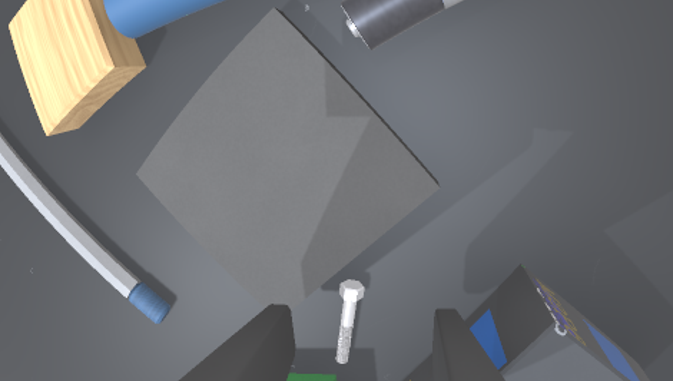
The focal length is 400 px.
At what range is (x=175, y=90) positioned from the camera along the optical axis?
111mm

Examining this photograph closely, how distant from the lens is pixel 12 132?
12.6 centimetres

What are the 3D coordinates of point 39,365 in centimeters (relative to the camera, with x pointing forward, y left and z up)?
(16.2, 16.5, -8.6)

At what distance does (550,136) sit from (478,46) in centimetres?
3.1

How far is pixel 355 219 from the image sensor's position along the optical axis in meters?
0.10

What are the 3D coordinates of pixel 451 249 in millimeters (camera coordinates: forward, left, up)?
(109, -33, -17)

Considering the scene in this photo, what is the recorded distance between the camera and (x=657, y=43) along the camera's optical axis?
8.3cm

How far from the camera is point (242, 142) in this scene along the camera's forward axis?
0.341 ft

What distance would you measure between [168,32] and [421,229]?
9.4cm

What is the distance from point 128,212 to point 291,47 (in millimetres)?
77

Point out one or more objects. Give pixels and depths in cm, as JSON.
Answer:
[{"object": "pencil", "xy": [63, 216], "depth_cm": 12.3}, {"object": "bolt", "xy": [350, 295], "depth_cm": 11.1}, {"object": "block", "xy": [72, 45], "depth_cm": 9.3}, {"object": "tile", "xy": [284, 166], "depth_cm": 10.4}]

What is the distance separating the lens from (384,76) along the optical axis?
100 millimetres

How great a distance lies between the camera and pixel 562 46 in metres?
0.09

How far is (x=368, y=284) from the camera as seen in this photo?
0.12 metres
